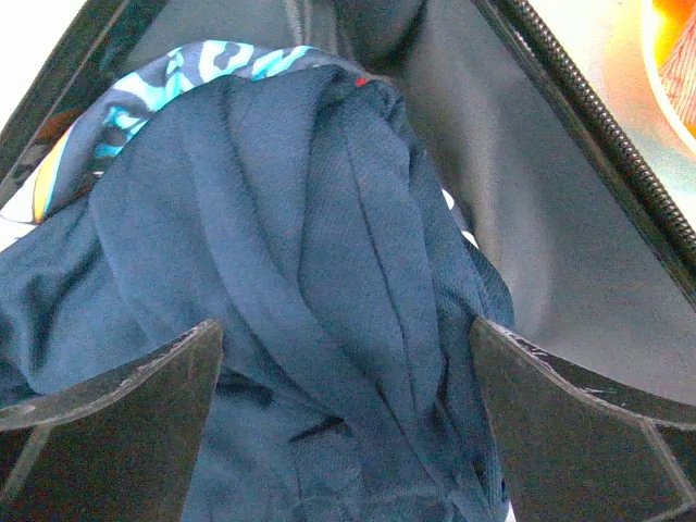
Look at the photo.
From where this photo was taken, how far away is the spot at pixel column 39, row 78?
159 millimetres, roughly.
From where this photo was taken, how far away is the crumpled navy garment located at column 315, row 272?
143 millimetres, roughly.
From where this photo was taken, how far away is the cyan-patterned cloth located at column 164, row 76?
177 millimetres, roughly.
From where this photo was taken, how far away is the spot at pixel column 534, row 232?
167 millimetres, roughly.
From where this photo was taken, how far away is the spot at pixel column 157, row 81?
177 millimetres, roughly.
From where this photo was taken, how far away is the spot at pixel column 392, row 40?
175 millimetres, roughly.
